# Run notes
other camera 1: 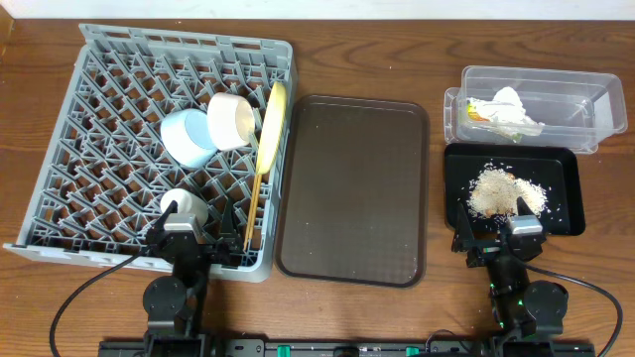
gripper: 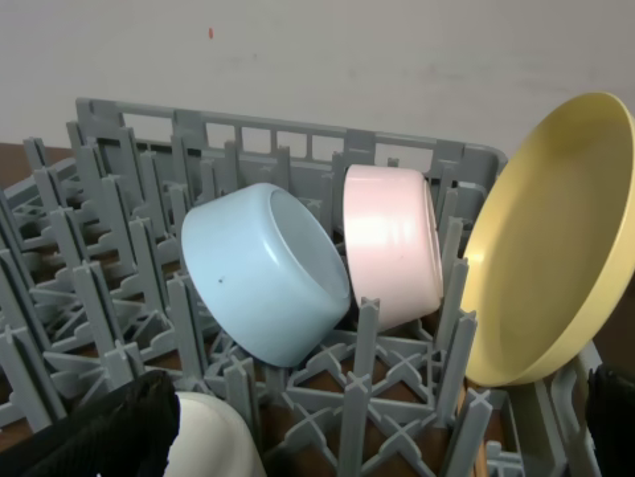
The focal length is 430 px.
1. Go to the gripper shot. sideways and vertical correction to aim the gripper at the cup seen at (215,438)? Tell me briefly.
Move 51 millimetres left and 46 millimetres down.
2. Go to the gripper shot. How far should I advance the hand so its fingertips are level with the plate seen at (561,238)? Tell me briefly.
Close to 171 millimetres.
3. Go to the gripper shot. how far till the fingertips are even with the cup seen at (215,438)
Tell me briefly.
25 millimetres from the fingertips.
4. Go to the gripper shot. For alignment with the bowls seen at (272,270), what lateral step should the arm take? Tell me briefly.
Roughly 54 millimetres left.
